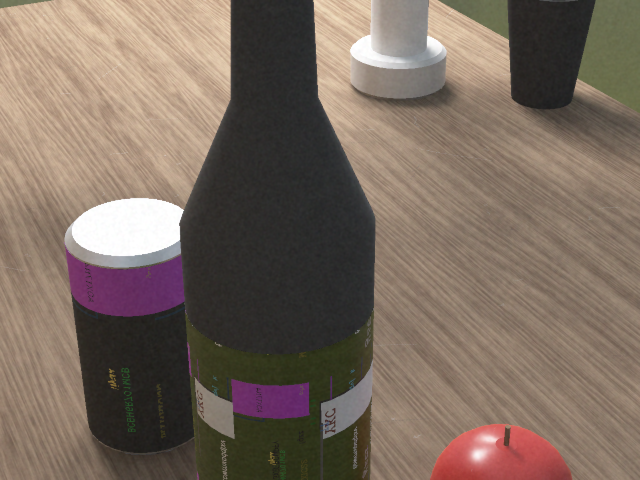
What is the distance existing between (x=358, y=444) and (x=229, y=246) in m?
0.112

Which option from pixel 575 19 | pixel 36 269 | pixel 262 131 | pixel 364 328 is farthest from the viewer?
pixel 575 19

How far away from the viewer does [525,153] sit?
0.932 meters

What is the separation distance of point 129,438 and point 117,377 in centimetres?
3.9

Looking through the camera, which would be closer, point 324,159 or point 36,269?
point 324,159

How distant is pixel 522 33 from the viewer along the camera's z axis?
97.6 centimetres

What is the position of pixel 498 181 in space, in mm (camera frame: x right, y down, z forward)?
(135, -44, 890)

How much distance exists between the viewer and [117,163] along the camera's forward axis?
91.9 cm

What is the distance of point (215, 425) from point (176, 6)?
0.839 m

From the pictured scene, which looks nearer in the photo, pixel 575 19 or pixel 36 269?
pixel 36 269

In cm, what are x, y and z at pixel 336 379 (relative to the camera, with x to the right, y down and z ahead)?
(0.6, 5.4, 45.7)

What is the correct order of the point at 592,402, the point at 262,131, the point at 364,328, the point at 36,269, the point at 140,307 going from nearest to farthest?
the point at 262,131 → the point at 364,328 → the point at 140,307 → the point at 592,402 → the point at 36,269

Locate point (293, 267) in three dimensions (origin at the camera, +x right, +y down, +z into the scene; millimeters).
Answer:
(-10, 10, 424)

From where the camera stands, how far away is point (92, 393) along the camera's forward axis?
60.8cm

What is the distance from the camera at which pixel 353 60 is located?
3.381ft

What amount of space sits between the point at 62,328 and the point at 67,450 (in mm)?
117

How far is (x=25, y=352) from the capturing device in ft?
2.301

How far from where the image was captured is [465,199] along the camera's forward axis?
86.6 cm

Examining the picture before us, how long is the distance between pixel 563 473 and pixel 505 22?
10.691 ft

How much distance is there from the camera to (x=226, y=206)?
0.426 metres

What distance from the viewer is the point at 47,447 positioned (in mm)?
626

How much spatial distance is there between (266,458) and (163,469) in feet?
0.521
